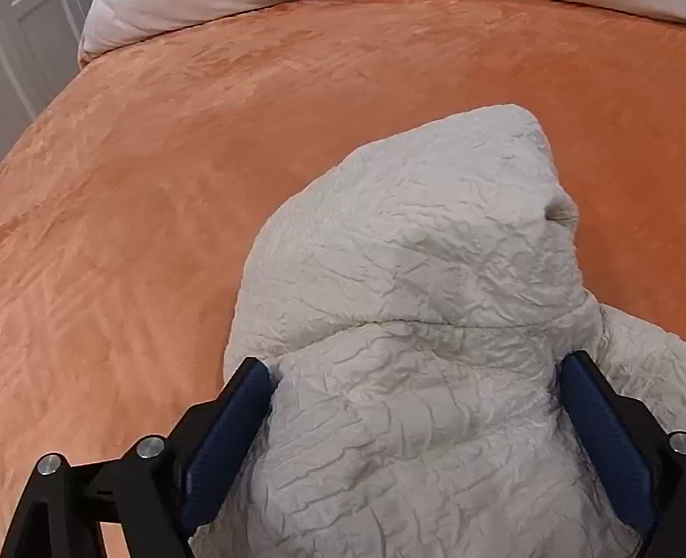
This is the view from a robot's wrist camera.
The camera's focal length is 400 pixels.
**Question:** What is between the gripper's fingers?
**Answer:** A crinkled whitish cloth item

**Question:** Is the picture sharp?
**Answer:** It is fairly clear, with the fabric's texture easy to see.

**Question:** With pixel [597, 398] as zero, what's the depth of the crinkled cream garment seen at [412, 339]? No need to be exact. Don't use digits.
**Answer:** twenty-seven millimetres

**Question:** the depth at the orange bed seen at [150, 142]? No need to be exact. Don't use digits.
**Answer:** three hundred seventy-six millimetres

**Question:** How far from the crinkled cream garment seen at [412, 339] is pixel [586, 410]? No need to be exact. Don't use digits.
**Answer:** fifty-three millimetres

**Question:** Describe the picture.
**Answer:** A gripper with dark blue pads holds a crinkled off-white piece of fabric over a soft-looking orange surface, with pale fabric along the far edge.

